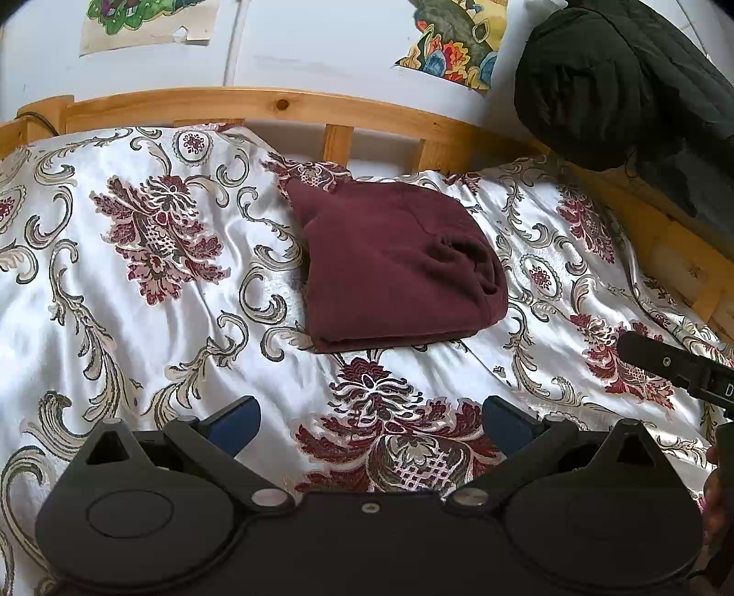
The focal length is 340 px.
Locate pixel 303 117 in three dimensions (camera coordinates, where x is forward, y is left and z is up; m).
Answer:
(0.501, 0.116, 0.336)

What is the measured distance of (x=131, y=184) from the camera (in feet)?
0.975

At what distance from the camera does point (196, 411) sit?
222 millimetres

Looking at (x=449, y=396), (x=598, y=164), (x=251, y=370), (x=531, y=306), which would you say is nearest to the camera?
(x=251, y=370)

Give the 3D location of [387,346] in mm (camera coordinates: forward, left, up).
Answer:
(330, -14, -27)

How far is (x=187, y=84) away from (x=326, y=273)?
1.515 ft

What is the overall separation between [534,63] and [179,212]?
55.6cm

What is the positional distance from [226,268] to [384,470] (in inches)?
10.42

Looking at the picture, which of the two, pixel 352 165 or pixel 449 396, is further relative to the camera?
pixel 352 165

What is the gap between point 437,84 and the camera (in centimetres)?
59.8

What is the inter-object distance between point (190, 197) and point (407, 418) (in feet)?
1.151

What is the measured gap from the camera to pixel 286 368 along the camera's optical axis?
283 millimetres

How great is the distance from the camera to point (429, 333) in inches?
12.89

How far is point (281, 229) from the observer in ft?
1.414

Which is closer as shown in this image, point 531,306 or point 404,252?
point 404,252

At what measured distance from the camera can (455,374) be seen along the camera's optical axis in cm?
32.2

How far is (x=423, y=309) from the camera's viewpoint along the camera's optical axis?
33.5 cm

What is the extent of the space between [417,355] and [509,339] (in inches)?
5.12

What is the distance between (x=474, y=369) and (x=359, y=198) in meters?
0.287

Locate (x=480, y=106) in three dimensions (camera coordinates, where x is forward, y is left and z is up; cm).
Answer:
(65.8, -24.7, 48.4)

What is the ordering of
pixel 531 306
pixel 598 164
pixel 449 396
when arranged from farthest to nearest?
pixel 598 164, pixel 531 306, pixel 449 396

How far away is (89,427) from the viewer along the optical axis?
0.153 metres

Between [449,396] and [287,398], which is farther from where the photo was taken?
[449,396]
